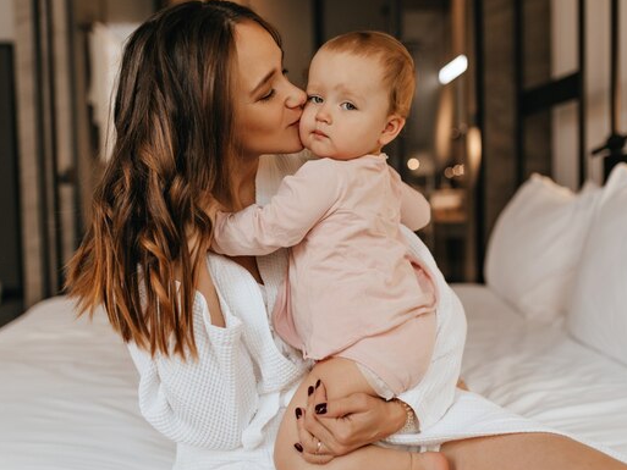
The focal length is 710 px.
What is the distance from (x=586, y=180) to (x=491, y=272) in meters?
0.51

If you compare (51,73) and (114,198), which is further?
(51,73)

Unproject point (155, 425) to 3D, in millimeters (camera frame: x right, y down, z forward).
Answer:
(-243, 294, 1106)

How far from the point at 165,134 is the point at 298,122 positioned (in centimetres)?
24

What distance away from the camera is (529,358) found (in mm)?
1711

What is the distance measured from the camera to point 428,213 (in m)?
1.38

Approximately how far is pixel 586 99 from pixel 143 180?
207 centimetres

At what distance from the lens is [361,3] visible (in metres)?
4.14

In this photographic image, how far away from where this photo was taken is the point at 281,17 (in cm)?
416

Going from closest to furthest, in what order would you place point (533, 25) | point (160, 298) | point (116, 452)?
1. point (160, 298)
2. point (116, 452)
3. point (533, 25)

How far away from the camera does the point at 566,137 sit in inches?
134

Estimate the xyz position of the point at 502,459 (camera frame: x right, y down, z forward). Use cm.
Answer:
(27, 32, 103)

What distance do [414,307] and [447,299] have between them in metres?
0.12

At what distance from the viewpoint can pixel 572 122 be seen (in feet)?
10.9

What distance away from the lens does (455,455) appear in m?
1.08

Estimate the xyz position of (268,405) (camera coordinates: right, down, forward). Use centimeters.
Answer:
(-7, 27, 111)

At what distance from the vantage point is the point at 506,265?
2.47 meters

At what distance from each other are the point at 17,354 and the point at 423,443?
1.18 metres

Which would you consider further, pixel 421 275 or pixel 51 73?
pixel 51 73

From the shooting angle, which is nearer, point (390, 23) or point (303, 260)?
point (303, 260)

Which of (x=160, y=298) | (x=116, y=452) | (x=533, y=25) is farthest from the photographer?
(x=533, y=25)

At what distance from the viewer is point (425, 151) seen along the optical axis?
4115 mm

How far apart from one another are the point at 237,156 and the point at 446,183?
3011mm
